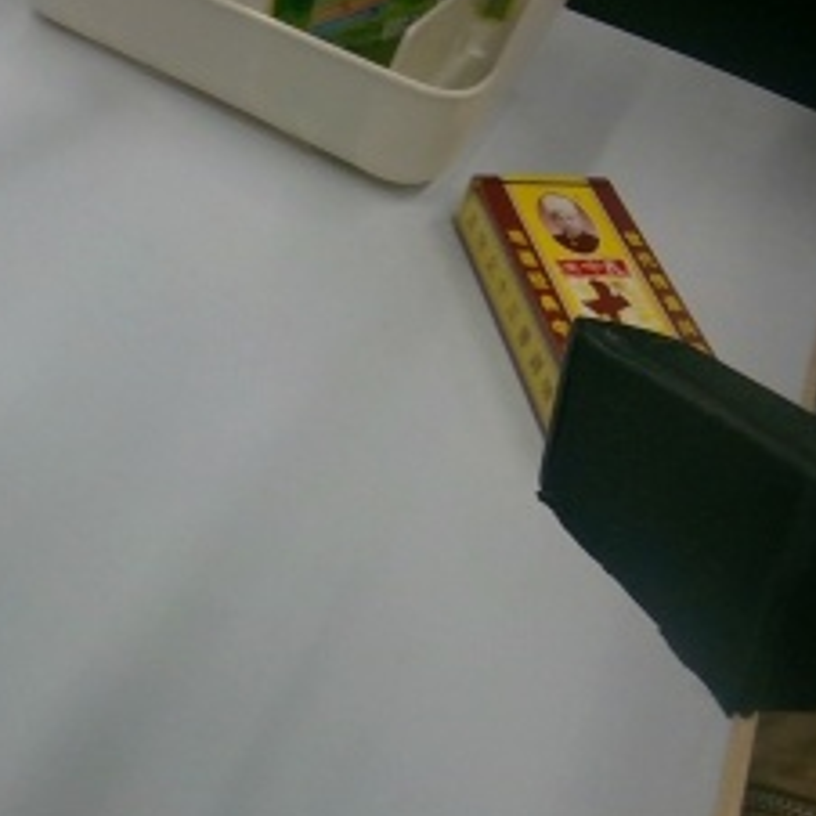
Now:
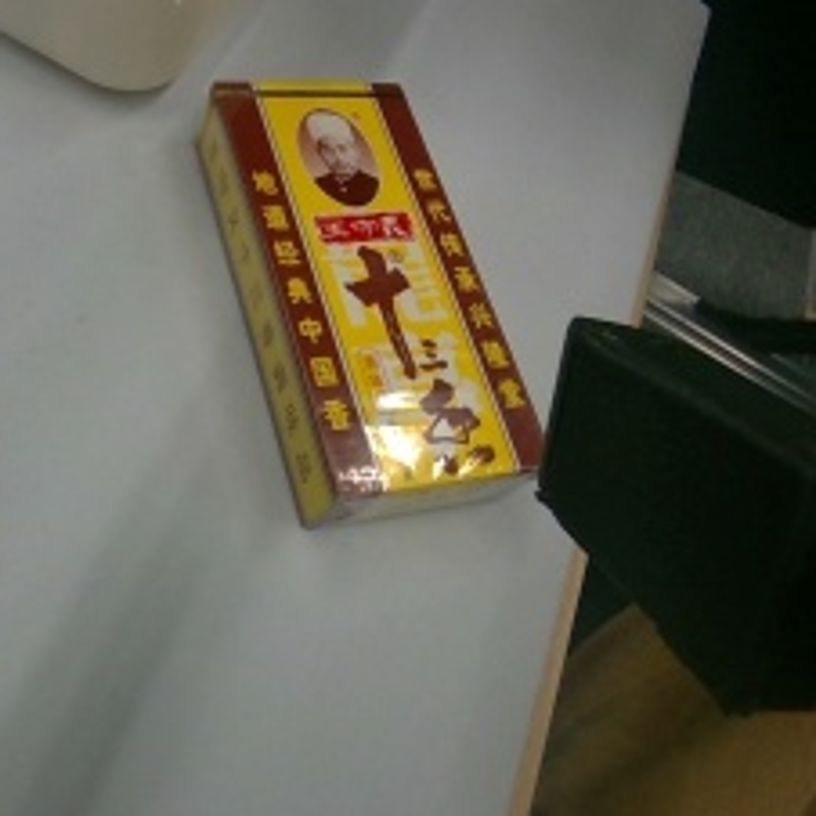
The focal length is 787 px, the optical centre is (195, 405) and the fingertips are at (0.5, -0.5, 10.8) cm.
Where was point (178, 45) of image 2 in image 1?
[444, 152]
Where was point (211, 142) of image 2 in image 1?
[470, 215]
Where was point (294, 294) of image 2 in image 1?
[546, 305]
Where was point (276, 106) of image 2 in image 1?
[519, 190]
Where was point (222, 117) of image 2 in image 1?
[479, 196]
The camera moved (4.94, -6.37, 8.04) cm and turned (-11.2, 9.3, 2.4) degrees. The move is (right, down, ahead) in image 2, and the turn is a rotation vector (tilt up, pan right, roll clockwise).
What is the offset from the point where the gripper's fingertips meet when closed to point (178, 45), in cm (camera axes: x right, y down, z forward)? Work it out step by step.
In image 1: (444, 152)
Lens distortion: small
With the camera's turn undone = (444, 152) rotated by (11.2, -9.3, -2.4) degrees = (310, -26)
Disparity in x = 310 - 178 = 132 px
Pixels from centre = 310 - 195 = 115 px
Depth = (focal length × move right - pixels from centre × move ahead) / disparity = (787 × 4.94 - 115 × 8.04) / 132 = (3887.78 - 924.6) / 132 = 2963.18 / 132 = 22.4 cm
Right of the camera = (x - centre x) × depth / focal length = (178 - 195) × 22.4 / 787 = -0.5 cm
Down from the camera = (y - centre y) × depth / focal length = (45 - 405) × 22.4 / 787 = -10.2 cm
Offset = (right, down, depth) - fingertips = (-0.5, -10.2, 22.4) - (0.5, -0.5, 10.8) = (-1.0, -9.7, 11.6) cm
Between the fingers? no
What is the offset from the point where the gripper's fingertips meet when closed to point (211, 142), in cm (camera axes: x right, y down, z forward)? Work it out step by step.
In image 1: (470, 215)
Lens distortion: small
With the camera's turn undone = (470, 215) rotated by (11.2, -9.3, -2.4) degrees = (335, 45)
Disparity in x = 335 - 211 = 124 px
Pixels from centre = 335 - 195 = 140 px
Depth = (focal length × move right - pixels from centre × move ahead) / disparity = (787 × 4.94 - 140 × 8.04) / 124 = (3887.78 - 1125.6) / 124 = 2762.18 / 124 = 22.3 cm
Right of the camera = (x - centre x) × depth / focal length = (211 - 195) × 22.3 / 787 = 0.5 cm
Down from the camera = (y - centre y) × depth / focal length = (142 - 405) × 22.3 / 787 = -7.5 cm
Offset = (right, down, depth) - fingertips = (0.5, -7.5, 22.3) - (0.5, -0.5, 10.8) = (0.0, -7.0, 11.5) cm
Between the fingers? no
